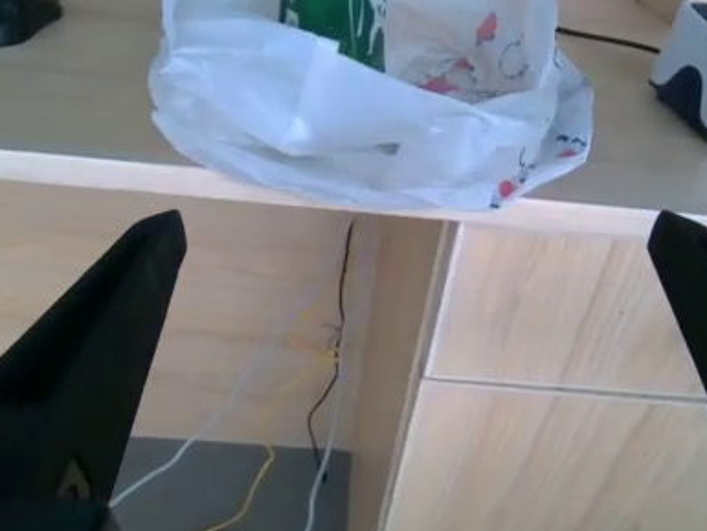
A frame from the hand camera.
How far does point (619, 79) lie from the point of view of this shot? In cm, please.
Somewhere near 45.2 cm.

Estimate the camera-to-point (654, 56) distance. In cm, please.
Its depth is about 50.0 cm.

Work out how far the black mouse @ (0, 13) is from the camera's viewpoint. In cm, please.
Estimated at 40.3 cm.

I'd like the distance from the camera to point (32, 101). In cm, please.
Point (32, 101) sits about 35.5 cm away.

